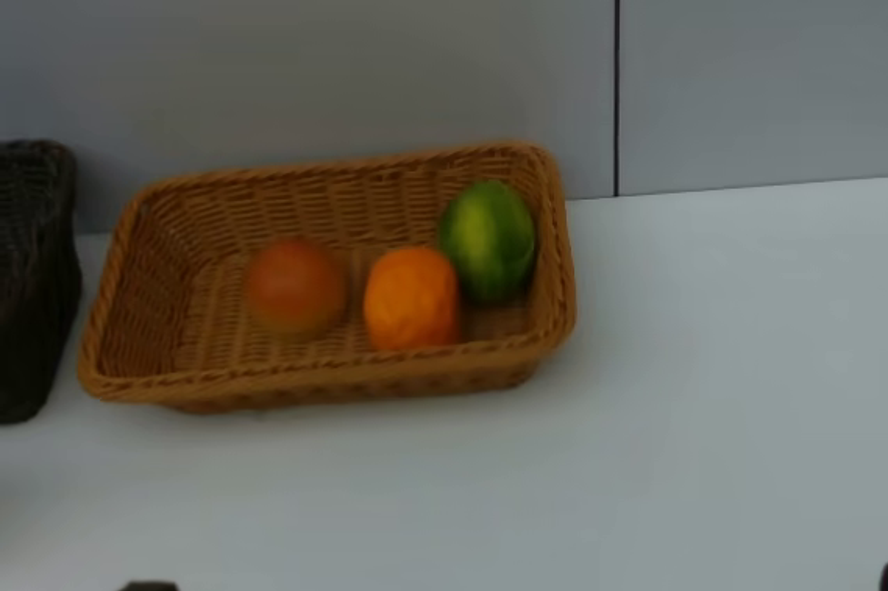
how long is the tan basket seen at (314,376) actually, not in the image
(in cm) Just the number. 29.6
